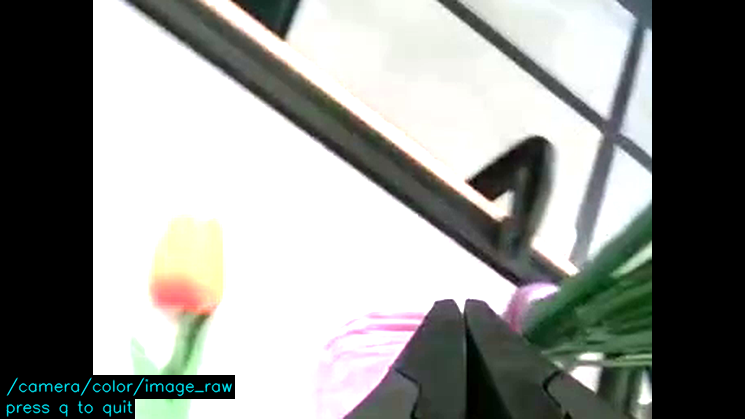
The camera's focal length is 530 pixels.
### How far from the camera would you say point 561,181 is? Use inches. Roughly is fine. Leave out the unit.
65

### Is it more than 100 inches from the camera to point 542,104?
no

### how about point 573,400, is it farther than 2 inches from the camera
yes

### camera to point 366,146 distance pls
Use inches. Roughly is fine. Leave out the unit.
13

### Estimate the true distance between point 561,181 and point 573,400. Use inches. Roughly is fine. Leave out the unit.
67

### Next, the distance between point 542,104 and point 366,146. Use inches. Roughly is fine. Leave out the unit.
62

